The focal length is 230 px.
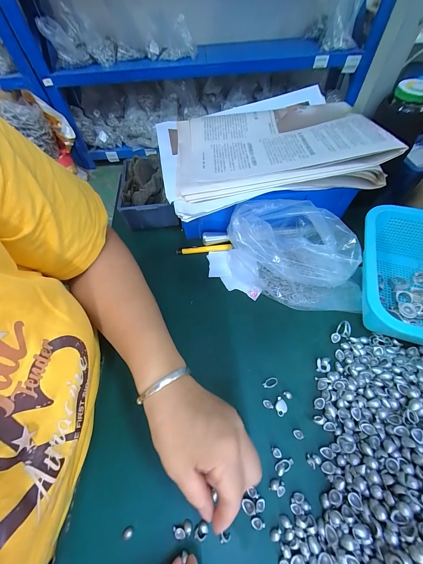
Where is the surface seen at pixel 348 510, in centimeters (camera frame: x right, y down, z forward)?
(12.2, 20.4, 20.4)

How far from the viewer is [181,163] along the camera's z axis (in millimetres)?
351

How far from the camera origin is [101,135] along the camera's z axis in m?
2.016

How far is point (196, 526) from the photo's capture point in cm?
20.9

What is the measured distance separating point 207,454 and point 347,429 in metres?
0.166

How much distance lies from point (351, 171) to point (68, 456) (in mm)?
409

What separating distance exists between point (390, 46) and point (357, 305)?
0.331 meters

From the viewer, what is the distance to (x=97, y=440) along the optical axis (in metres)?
0.249

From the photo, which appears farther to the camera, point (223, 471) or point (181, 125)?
point (181, 125)

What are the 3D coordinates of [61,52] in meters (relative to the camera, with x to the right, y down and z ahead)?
(-1.177, -1.810, 1.809)

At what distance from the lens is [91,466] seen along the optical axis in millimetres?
237

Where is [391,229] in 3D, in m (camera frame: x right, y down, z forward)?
(0.256, -0.075, 0.327)

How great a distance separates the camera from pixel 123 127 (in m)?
1.965

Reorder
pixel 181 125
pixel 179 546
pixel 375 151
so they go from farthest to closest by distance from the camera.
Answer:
pixel 181 125 → pixel 375 151 → pixel 179 546

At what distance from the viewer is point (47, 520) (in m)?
0.156

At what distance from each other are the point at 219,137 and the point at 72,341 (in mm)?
353

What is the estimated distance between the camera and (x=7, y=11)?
1519 mm

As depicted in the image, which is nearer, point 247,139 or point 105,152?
point 247,139

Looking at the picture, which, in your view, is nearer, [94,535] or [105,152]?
[94,535]

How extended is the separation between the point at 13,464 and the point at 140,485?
12.8cm

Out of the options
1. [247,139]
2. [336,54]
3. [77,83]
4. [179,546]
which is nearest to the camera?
[179,546]

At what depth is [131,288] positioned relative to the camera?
246 mm

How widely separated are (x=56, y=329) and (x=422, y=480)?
1.077 feet
